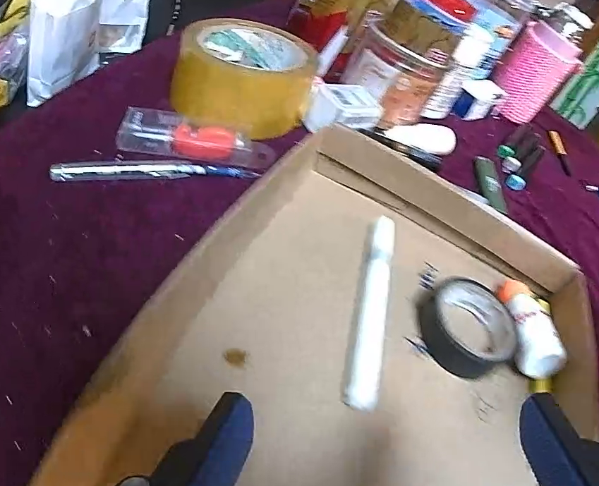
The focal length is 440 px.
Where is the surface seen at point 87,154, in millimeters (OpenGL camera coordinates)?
(-134, 56, -244)

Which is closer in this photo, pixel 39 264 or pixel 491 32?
pixel 39 264

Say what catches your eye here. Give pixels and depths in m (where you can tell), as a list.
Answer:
- pink cup [534,70]: 0.461 m
- yellow tape roll [241,77]: 0.270 m
- black tape roll [463,328]
- orange cap [513,289]: 0.249 m
- white marker [370,310]: 0.214 m

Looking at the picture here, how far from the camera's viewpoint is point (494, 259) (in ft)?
0.918

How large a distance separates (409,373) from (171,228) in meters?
0.146

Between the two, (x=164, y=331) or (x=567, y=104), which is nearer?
(x=164, y=331)

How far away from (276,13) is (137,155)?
33.1 cm

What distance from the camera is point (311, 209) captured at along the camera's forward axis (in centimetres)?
27.1

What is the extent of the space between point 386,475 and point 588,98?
1.498 meters

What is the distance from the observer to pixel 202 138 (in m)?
0.271

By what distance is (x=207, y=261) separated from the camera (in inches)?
7.42

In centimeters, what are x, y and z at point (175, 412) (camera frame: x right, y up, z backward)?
(-5.3, -6.7, -16.4)

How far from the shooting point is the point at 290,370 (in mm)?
190

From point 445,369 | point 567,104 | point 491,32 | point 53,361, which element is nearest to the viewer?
point 53,361

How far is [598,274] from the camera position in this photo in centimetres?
34.8

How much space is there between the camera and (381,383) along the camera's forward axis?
0.646ft

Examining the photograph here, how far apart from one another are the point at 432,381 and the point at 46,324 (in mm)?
190

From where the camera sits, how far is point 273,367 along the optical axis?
190mm
